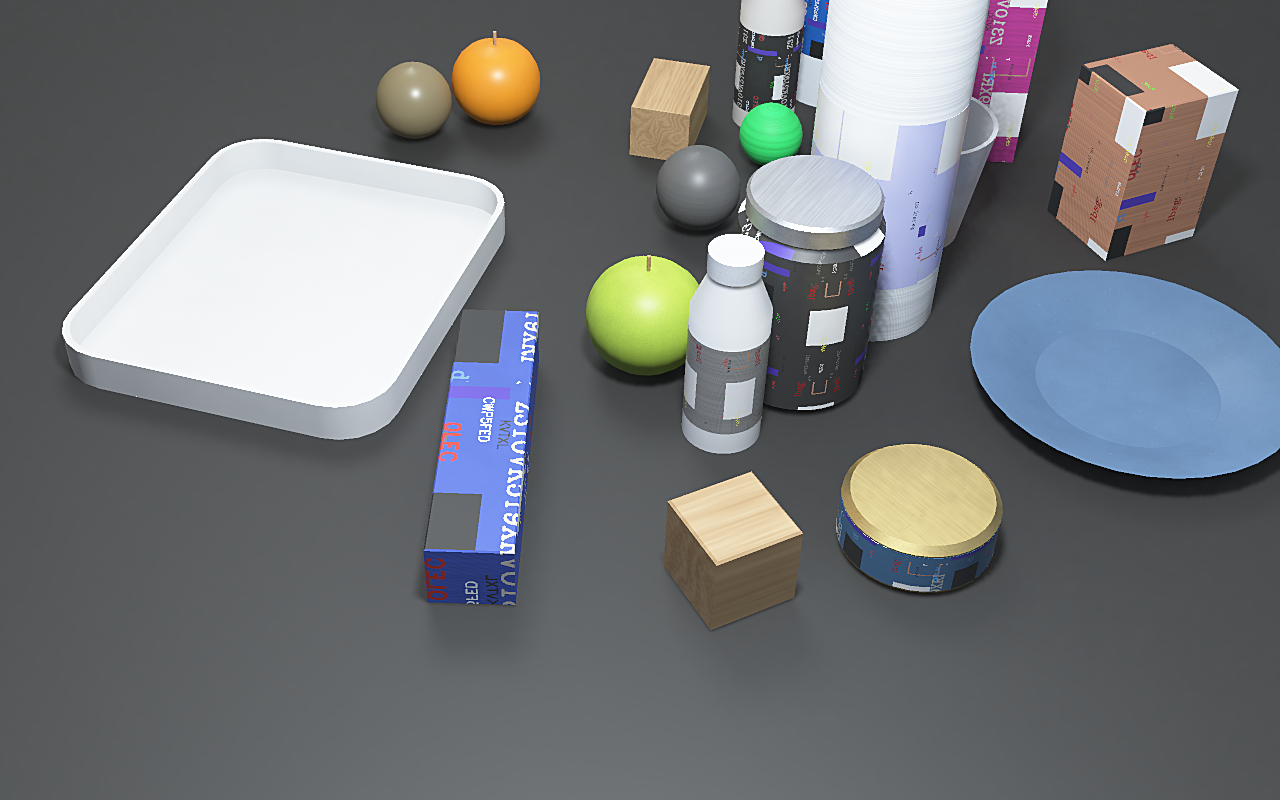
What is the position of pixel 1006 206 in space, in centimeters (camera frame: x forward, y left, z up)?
(111.5, -25.6, 13.5)

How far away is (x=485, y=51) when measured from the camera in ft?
3.738

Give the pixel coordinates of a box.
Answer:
[483, 461]

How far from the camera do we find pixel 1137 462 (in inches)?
35.34

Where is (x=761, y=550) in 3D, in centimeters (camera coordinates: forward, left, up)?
(79.0, -6.0, -7.5)

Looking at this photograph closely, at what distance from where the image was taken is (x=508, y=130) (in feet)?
3.838

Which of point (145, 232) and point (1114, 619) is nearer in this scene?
point (1114, 619)

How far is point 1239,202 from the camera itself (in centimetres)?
112.8

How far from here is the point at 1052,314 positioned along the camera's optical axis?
100.6 cm

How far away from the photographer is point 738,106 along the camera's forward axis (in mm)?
1177

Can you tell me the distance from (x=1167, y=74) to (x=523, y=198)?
433mm

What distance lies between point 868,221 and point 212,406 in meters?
0.388

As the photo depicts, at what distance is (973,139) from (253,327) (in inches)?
19.10

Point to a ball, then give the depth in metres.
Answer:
[698,187], 1.040 metres

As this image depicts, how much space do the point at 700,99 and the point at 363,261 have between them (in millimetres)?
282

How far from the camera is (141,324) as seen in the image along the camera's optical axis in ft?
3.216

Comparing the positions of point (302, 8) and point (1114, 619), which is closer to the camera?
point (1114, 619)

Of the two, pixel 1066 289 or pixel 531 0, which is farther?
pixel 531 0

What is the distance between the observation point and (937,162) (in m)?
0.918
